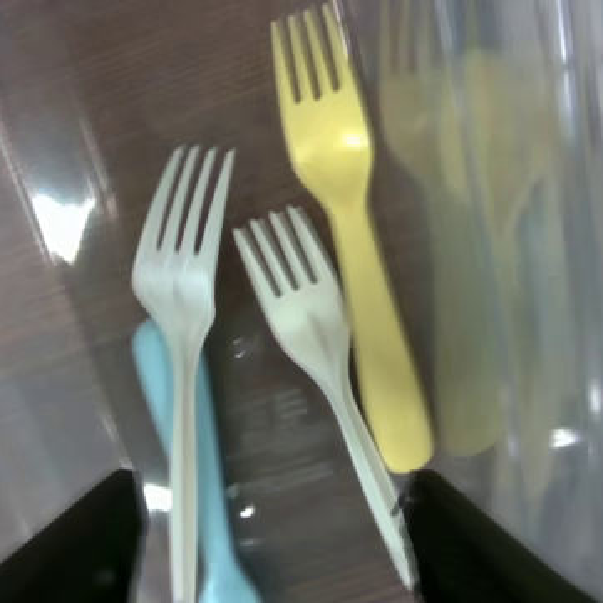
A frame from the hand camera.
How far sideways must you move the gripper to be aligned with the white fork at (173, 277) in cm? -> Approximately 3.5 cm left.
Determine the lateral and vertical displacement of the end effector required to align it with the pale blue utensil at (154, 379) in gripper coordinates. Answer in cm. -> Move the gripper 4.3 cm left and 3.5 cm down.
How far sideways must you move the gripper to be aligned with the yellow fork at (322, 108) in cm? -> Approximately 1.4 cm right.
